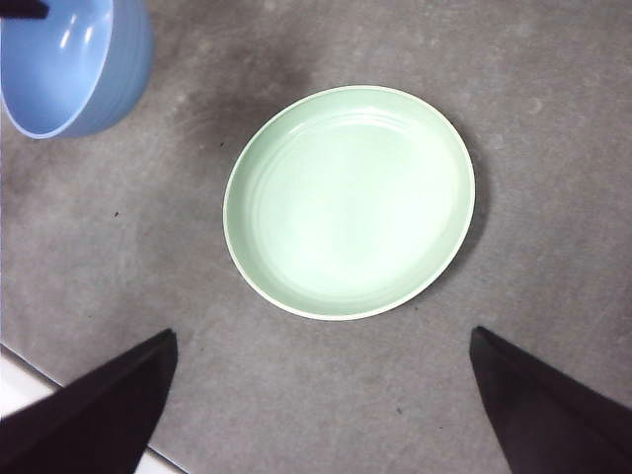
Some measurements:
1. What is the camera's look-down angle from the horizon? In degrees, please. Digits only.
64
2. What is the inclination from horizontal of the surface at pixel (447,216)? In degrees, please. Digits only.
31
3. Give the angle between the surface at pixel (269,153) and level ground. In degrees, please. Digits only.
41
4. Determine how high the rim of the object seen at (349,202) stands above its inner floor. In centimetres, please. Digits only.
2.0
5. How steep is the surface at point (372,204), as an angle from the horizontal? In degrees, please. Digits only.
1
